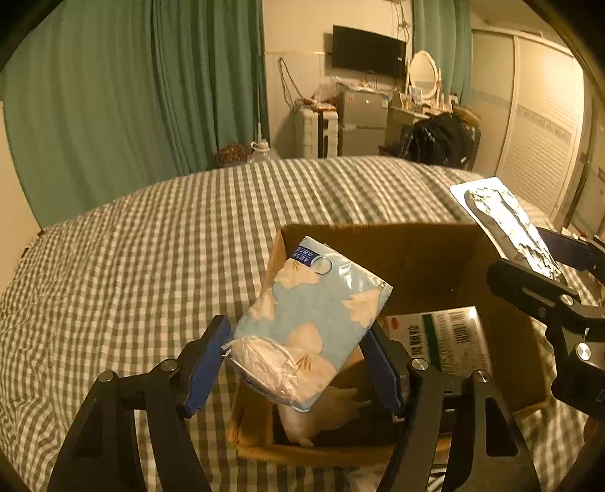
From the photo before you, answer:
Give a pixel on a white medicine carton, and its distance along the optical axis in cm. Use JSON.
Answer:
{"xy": [442, 337], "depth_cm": 12.9}

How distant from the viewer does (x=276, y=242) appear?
199mm

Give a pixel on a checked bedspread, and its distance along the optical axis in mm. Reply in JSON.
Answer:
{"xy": [132, 265], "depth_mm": 311}

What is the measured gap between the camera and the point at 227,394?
19.8 centimetres

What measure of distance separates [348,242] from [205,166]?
2.152m

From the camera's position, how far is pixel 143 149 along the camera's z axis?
1.237 meters

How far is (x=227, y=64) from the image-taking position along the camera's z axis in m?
1.412

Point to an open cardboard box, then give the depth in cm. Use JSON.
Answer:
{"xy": [416, 258], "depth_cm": 21.6}

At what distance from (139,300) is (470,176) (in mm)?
821

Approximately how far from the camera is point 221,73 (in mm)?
1453

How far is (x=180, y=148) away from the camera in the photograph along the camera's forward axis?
1.758 m

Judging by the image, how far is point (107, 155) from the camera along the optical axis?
823 millimetres

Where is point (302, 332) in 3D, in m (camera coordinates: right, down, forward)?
(0.004, 0.031, 0.095)

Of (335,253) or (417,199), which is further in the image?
(417,199)

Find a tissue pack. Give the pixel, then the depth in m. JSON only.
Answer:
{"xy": [308, 322], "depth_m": 0.096}

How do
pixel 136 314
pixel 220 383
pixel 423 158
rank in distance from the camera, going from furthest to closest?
pixel 423 158 > pixel 136 314 > pixel 220 383

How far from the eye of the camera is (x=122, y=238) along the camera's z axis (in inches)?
13.60

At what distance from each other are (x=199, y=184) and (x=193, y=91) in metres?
1.779

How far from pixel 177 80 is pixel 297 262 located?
2192 millimetres

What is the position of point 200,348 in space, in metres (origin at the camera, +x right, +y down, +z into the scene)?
(-0.037, 0.035, 0.082)

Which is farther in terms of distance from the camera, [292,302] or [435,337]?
[435,337]
